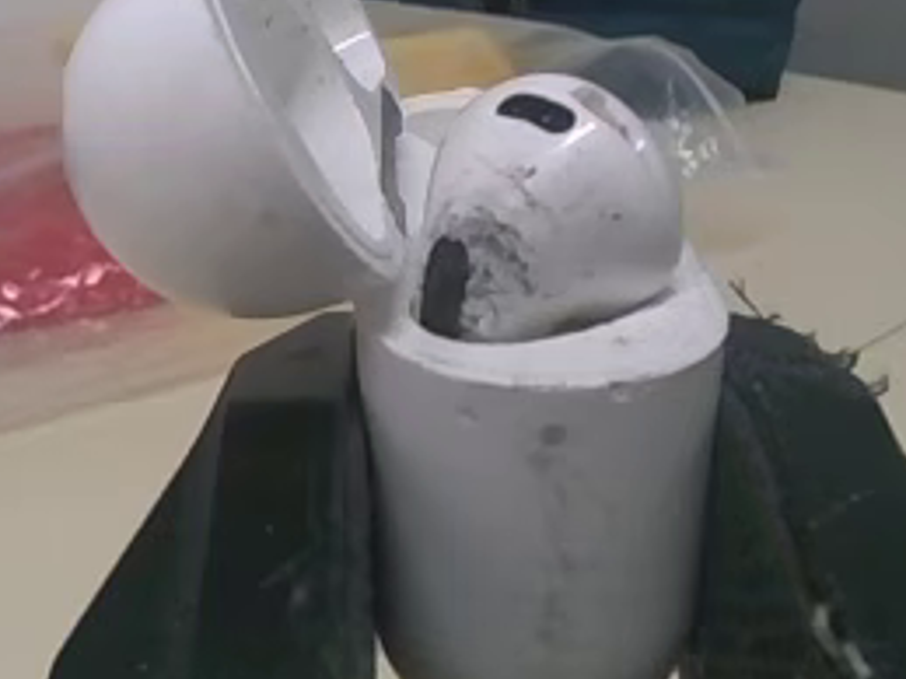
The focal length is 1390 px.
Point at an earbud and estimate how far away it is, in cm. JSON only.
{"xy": [550, 236], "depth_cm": 7.1}
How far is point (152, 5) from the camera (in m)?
0.071
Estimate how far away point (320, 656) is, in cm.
6.1
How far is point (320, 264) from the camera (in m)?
0.073
